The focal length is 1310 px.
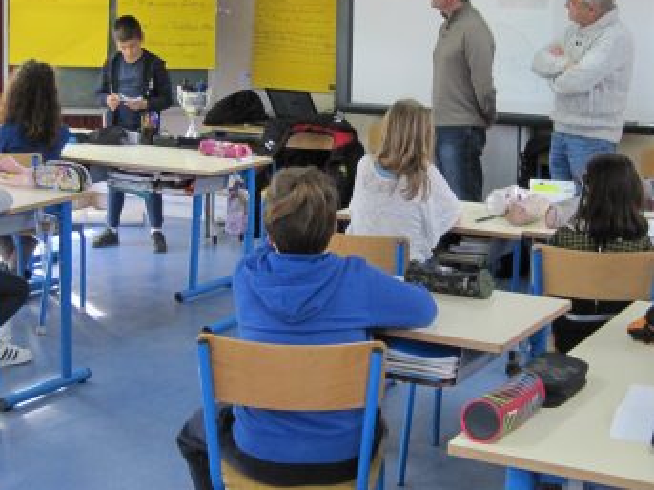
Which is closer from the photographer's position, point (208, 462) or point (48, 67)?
point (208, 462)

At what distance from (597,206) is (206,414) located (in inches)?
58.7

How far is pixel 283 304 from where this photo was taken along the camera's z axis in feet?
9.82

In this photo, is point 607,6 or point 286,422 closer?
point 286,422

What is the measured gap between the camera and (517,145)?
7733 millimetres

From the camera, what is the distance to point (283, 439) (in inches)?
118

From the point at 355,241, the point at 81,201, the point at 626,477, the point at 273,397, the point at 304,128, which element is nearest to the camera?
the point at 626,477

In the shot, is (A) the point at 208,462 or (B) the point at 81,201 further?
(B) the point at 81,201

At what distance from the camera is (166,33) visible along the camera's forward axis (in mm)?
8545

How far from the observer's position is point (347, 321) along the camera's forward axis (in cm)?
305

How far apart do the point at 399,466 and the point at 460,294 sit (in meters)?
0.75

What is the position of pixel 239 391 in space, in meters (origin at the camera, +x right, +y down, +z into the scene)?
(-0.19, 0.32, 2.86)

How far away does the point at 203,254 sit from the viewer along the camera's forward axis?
23.9 ft

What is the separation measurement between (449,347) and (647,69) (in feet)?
14.4

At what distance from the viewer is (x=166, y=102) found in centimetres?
747

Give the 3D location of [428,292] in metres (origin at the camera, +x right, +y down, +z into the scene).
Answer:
(0.26, 0.12, 3.29)

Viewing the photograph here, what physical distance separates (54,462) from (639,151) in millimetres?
4346

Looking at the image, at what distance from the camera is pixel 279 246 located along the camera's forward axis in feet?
10.1

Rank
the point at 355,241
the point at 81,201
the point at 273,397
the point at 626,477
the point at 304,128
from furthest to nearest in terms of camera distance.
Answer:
the point at 304,128
the point at 81,201
the point at 355,241
the point at 273,397
the point at 626,477

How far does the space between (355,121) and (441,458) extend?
434cm

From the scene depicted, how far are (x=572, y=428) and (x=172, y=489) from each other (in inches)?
69.1

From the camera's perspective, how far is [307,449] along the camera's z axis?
9.87 ft

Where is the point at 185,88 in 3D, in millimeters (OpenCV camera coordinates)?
(-746, -829, 6950)
